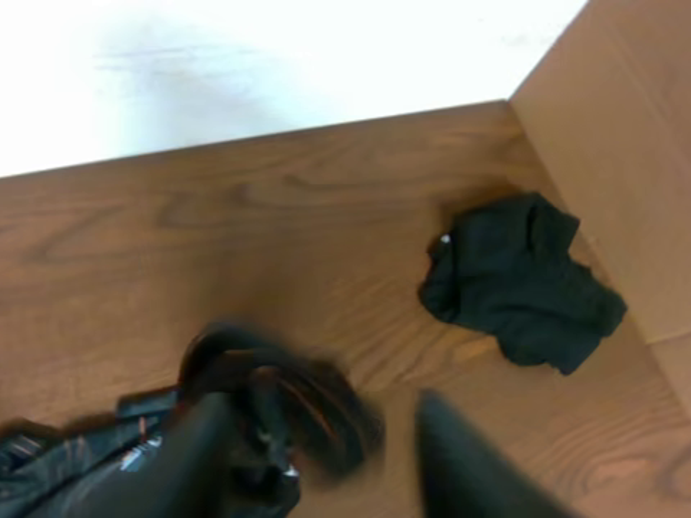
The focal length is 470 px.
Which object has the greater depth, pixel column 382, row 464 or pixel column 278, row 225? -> That would be pixel column 278, row 225.
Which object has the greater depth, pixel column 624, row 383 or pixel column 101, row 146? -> That would be pixel column 624, row 383.
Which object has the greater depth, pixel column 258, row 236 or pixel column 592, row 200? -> That would be pixel column 592, row 200.
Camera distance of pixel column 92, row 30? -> Roughly 15.2 in from the viewpoint.
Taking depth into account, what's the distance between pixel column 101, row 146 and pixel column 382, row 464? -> It's about 18.4 in.
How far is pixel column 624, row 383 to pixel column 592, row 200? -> About 9.5 in.
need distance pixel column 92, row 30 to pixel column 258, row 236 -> Close to 10.4 in.
